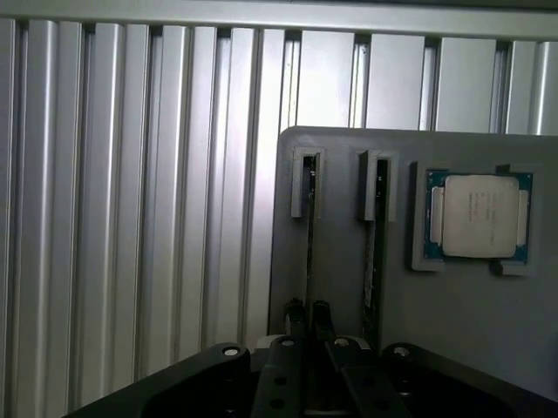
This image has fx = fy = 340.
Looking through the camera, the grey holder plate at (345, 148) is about 18 cm away.
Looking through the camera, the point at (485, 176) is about 17 cm away.
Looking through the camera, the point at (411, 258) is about 17 cm away.
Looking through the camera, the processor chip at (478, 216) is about 17 cm away.
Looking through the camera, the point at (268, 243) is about 20 cm away.
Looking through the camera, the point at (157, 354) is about 20 cm away.
